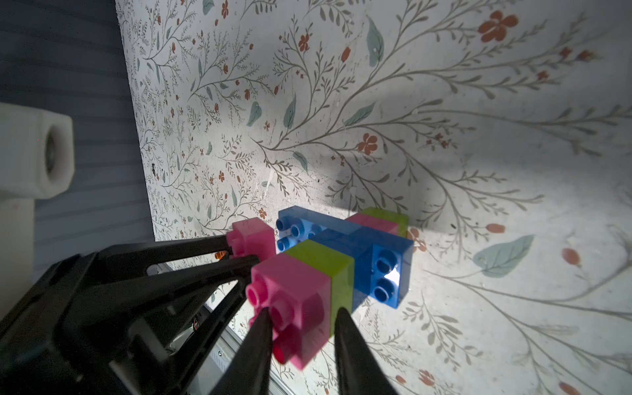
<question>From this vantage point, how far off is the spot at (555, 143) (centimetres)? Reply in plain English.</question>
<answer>Maybe 11.0 centimeters.</answer>
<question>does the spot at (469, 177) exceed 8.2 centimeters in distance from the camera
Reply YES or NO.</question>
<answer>YES</answer>
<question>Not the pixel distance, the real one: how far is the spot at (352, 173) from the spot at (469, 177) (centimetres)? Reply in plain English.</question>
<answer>Around 8.2 centimeters.</answer>
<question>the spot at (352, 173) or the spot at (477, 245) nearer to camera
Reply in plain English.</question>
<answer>The spot at (477, 245) is nearer.</answer>
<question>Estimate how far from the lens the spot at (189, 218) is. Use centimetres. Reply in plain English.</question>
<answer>46.0 centimeters or so.</answer>
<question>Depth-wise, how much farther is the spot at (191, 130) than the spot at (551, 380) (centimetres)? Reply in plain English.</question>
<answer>It's 25.9 centimeters deeper.</answer>
